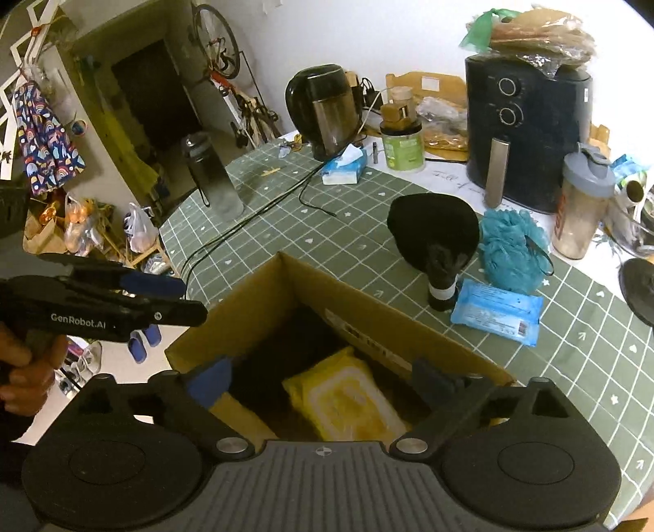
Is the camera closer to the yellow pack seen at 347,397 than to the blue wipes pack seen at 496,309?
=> Yes
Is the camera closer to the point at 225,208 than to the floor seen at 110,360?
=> Yes
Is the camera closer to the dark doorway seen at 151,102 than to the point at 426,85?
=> No
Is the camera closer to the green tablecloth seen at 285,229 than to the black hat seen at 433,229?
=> No
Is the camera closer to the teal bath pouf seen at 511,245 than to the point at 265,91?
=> Yes
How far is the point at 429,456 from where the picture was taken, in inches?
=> That's 2.2 in.
